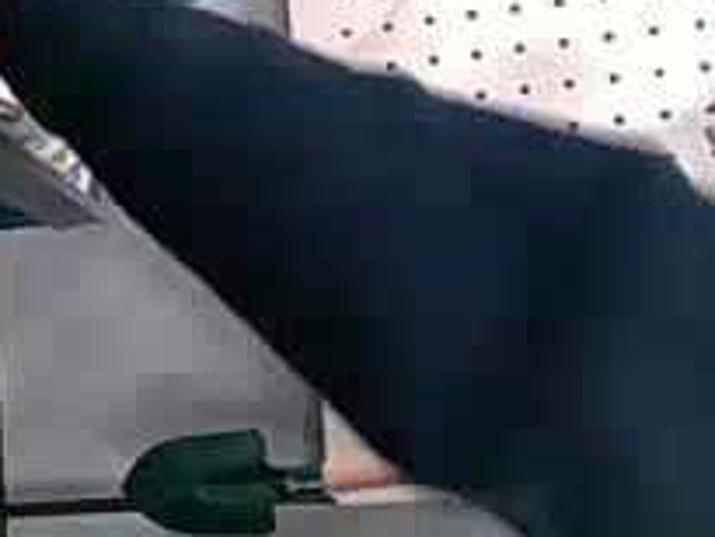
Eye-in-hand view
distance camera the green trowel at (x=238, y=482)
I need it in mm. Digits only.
423
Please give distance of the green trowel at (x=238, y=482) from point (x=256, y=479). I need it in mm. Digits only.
10
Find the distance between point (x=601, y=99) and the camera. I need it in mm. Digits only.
530
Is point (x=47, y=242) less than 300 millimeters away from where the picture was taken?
no
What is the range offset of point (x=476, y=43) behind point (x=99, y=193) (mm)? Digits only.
115
